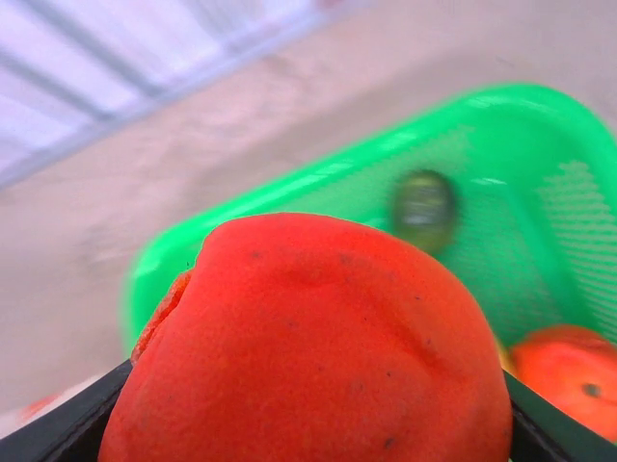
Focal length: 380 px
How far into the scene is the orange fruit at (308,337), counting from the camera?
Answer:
About 67 millimetres
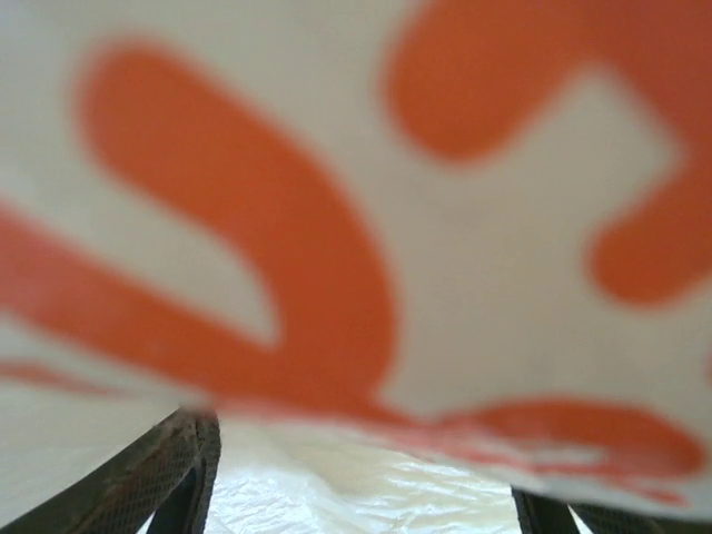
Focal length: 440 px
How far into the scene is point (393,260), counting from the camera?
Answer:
About 262 millimetres
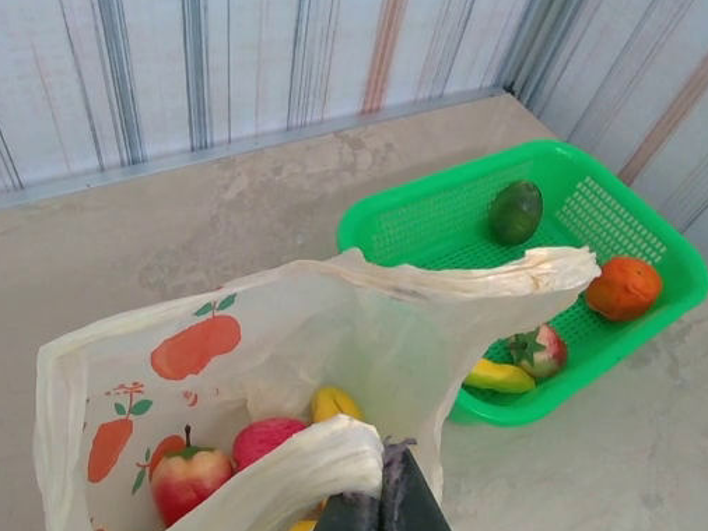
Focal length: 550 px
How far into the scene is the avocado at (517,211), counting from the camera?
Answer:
About 637 millimetres
